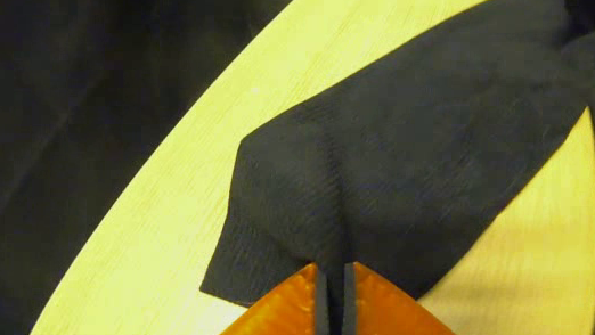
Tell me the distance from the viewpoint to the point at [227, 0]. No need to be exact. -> around 77 centimeters
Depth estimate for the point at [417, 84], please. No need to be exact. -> around 21 centimeters
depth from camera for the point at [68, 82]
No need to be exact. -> around 45 centimeters
